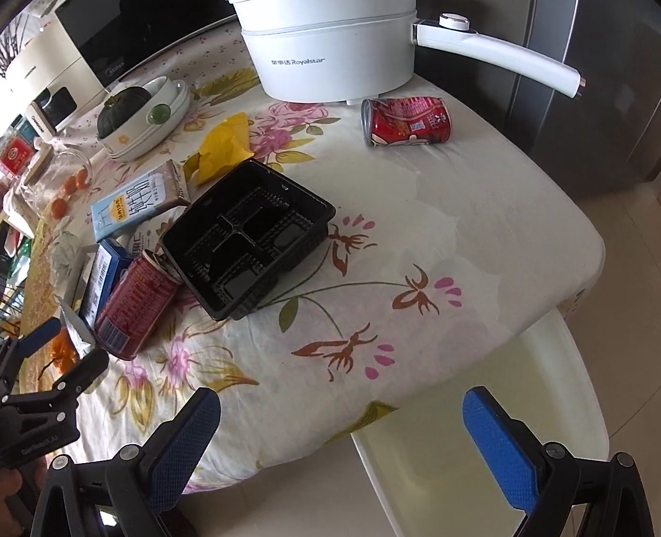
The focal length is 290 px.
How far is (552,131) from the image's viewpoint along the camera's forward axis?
0.31 metres

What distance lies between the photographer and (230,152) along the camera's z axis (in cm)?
29.1

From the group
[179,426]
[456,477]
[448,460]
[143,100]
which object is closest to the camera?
[179,426]

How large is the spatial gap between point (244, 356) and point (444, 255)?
6.53 inches

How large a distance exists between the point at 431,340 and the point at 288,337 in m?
0.10

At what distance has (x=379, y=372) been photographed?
0.18m

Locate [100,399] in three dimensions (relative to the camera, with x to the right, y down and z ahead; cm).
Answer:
(-23.6, 12.1, 20.4)

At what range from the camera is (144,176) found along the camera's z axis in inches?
9.78

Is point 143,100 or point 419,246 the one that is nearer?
point 419,246

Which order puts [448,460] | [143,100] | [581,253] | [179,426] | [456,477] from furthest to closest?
[143,100]
[448,460]
[456,477]
[581,253]
[179,426]

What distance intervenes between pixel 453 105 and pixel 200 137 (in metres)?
0.34

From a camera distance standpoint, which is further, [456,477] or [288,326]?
[456,477]

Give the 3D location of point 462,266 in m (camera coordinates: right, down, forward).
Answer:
(0.098, -0.003, 0.202)

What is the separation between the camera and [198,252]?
24.4cm

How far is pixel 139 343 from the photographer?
20.2cm

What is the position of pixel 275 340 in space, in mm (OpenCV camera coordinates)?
(-40, 50, 199)

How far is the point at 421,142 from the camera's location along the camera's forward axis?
0.26 meters

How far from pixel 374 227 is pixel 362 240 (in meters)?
0.02

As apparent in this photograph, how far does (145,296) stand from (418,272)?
0.21 m

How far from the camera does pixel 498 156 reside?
0.25m

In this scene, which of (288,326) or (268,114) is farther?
(268,114)

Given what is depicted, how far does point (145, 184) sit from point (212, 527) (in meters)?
0.61

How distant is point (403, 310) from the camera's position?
19.4cm
